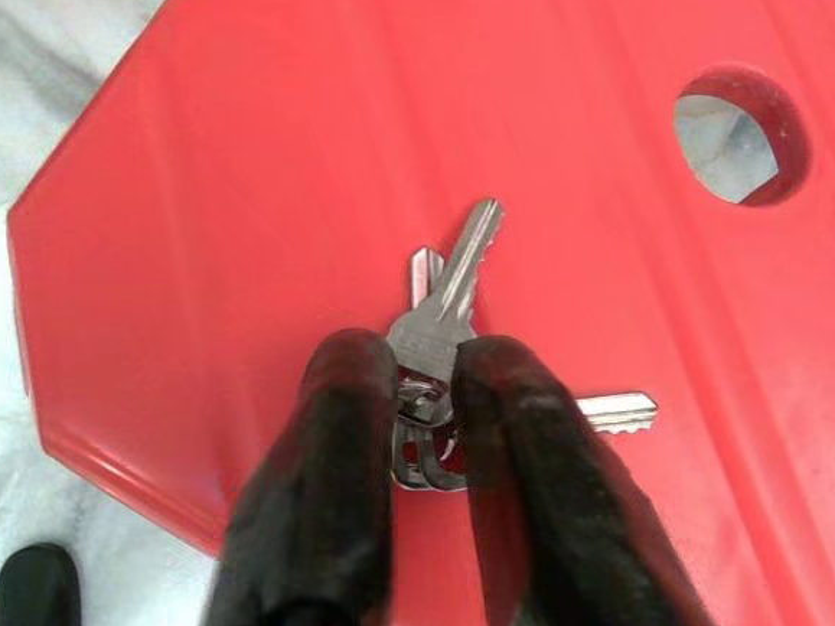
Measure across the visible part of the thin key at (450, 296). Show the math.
Real size ~ 3.9 cm
Edge pixels: (412, 370), (500, 204)
Apparent size = sqrt((500 - 412)**2 + (370 - 204)**2) = 188 px
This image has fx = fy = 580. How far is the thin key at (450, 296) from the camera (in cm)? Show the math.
Depth = focal length * real size / apparent size = 580 * 3.9 / 188 = 12.0 cm
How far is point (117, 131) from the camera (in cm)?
12.3
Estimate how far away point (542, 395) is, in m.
0.078
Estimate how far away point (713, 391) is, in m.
0.118
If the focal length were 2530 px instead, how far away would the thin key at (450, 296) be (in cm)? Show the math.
Depth = focal length * real size / apparent size = 2530 * 3.9 / 188 = 52.5 cm
